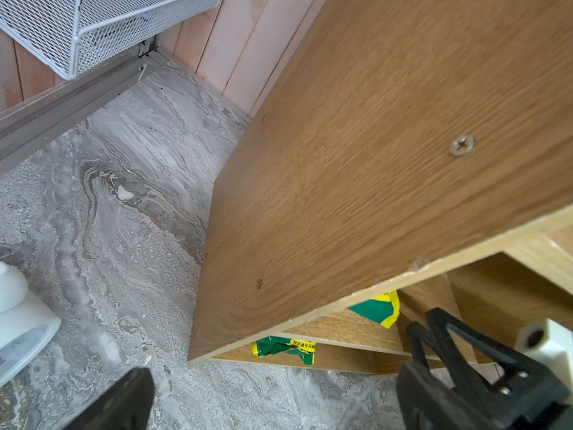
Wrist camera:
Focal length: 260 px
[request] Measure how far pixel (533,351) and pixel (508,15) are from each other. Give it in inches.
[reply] ~10.0 in.
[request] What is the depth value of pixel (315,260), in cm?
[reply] ~15.4 cm.
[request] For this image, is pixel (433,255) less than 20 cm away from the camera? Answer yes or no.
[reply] Yes.
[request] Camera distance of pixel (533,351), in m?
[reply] ~0.229 m.
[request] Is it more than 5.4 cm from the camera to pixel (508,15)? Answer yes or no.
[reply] Yes.
